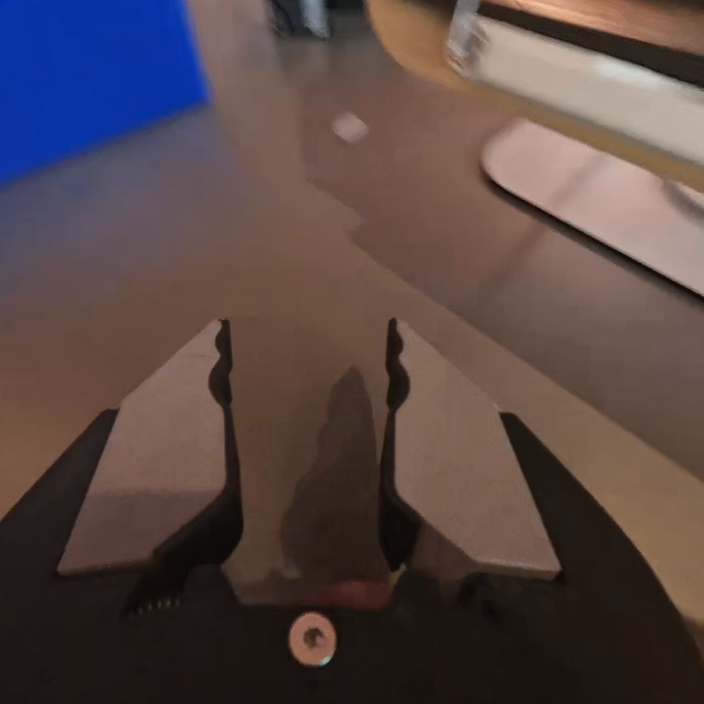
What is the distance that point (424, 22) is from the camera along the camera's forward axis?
6.50 inches

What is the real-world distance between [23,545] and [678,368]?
0.743 ft

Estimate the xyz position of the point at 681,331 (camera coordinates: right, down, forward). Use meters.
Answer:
(0.141, -0.009, 0.194)

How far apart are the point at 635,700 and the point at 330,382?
147 mm

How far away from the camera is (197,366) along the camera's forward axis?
102mm

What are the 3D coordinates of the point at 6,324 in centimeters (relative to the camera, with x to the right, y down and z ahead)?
(-20.1, -1.6, 21.4)

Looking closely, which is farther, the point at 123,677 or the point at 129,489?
the point at 129,489

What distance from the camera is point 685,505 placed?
159mm

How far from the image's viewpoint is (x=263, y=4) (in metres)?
0.373

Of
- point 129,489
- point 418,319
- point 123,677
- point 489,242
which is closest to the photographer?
point 123,677

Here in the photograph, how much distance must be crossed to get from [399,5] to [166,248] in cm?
16.6

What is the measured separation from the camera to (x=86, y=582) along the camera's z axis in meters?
0.054

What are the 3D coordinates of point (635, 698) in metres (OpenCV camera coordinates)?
(0.033, 0.041, 0.051)

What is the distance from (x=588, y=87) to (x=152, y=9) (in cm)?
25.9

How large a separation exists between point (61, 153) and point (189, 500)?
32.8cm

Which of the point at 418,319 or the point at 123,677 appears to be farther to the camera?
the point at 418,319

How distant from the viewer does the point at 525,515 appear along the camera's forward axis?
72mm

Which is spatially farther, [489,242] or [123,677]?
[489,242]

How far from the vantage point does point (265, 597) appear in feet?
0.482

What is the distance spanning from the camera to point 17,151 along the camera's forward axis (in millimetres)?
262

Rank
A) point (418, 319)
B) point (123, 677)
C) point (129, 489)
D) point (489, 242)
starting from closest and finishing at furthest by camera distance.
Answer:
point (123, 677) < point (129, 489) < point (418, 319) < point (489, 242)

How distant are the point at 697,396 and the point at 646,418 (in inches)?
0.91

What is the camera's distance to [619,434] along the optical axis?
0.172 metres
